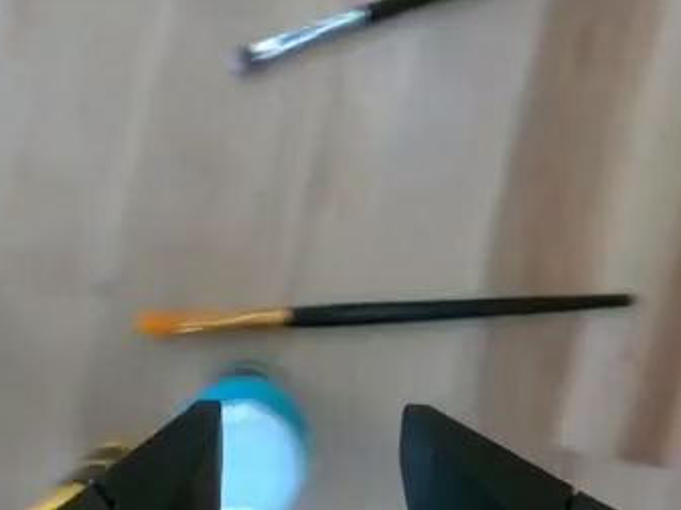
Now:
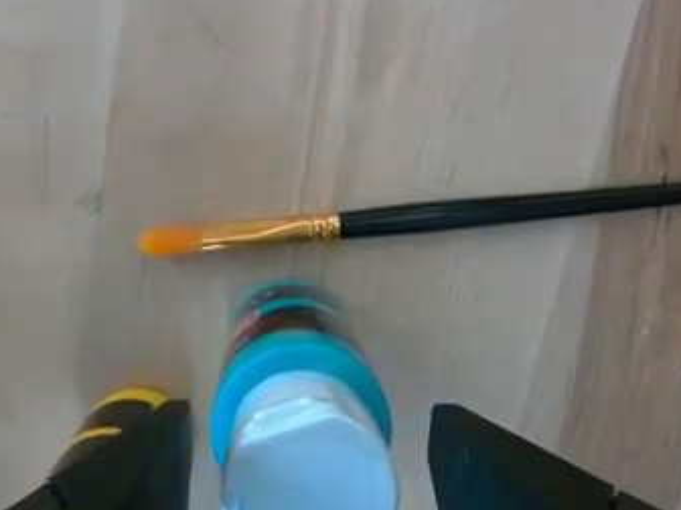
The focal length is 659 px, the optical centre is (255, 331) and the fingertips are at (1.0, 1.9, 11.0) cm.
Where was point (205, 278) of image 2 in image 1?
[186, 354]
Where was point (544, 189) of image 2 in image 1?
[442, 297]
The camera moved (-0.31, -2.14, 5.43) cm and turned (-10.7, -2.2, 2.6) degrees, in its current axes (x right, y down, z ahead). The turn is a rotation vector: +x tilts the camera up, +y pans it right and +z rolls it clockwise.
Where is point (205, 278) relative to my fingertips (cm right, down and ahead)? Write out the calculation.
Match in image 1: (186, 354)
Lens distortion: small
Without the rotation = (186, 354) rotated by (10.7, 2.2, -2.6) degrees = (209, 233)
Disparity in y = 233 − 278 = -45 px
Pixels from centre = 233 − 331 = -98 px
Depth = (focal length × move down − pixels from centre × move ahead) ÷ disparity = (659 × (-2.14) − (-98) × 5.43) ÷ (-45) = (-1410.26 − (-532.14)) ÷ (-45) = -878.12 ÷ (-45) = 19.5 cm
Right of the camera = (x − centre x) × depth ÷ focal length = (205 − 255) × 19.5 ÷ 659 = -1.5 cm
Down from the camera = (y − centre y) × depth ÷ focal length = (278 − 331) × 19.5 ÷ 659 = -1.6 cm
From the fingertips = (right, down, depth) − fingertips = (-1.5, -1.6, 19.5) − (1.0, 1.9, 11.0) = (-2.5, -3.5, 8.5) cm
If I closed now, would that point be between the fingertips? no
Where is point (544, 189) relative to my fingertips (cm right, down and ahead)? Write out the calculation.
Match in image 1: (442, 297)
Lens distortion: small
Without the rotation = (442, 297) rotated by (10.7, 2.2, -2.6) degrees = (471, 160)
Disparity in x = 471 − 544 = -73 px
Pixels from centre = 471 − 255 = 216 px
Depth = (focal length × move right − pixels from centre × move ahead) ÷ disparity = (659 × (-0.31) − 216 × 5.43) ÷ (-73) = (-204.29 − 1172.88) ÷ (-73) = -1377.17 ÷ (-73) = 18.9 cm
Right of the camera = (x − centre x) × depth ÷ focal length = (544 − 255) × 18.9 ÷ 659 = 8.3 cm
Down from the camera = (y − centre y) × depth ÷ focal length = (189 − 331) × 18.9 ÷ 659 = -4.1 cm
From the fingertips = (right, down, depth) − fingertips = (8.3, -4.1, 18.9) − (1.0, 1.9, 11.0) = (7.3, -6.0, 7.9) cm
If I closed now, would that point be between the fingertips? no
